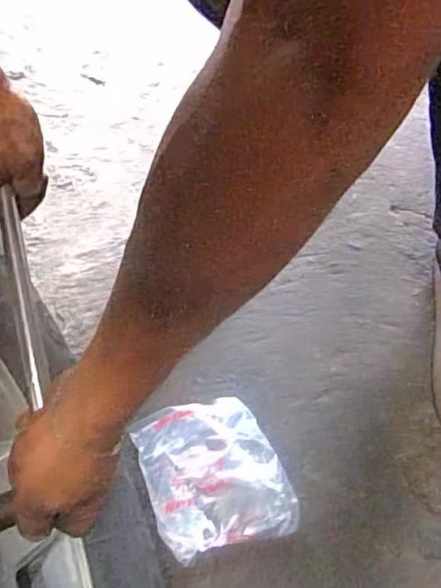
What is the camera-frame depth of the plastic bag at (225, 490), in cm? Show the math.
Edge pixels: (193, 402), (236, 544)
Physical span parallel to the image plane ≈ 17.4 cm
Apparent span = √((236 − 193)² + (544 − 402)²) = 148 px
Focal length ≈ 570 px
Depth = focal length × physical span ÷ apparent span = 570 × 17.4 ÷ 148 = 67.0 cm
